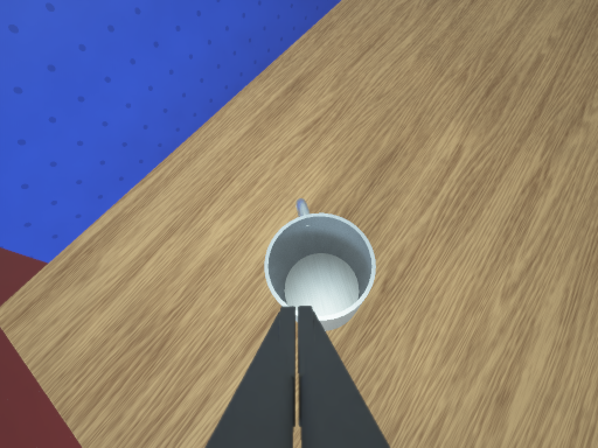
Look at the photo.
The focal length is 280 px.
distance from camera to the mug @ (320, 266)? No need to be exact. 31 cm.
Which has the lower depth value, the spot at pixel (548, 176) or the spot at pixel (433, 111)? The spot at pixel (548, 176).
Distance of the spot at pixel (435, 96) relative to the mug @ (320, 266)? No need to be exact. 31 cm.
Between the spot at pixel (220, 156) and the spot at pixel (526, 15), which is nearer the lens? The spot at pixel (220, 156).
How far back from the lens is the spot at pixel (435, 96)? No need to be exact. 41 cm.
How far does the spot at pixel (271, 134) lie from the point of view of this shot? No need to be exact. 40 cm.
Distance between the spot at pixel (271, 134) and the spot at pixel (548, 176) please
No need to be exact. 36 cm.
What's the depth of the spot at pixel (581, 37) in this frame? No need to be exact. 43 cm.
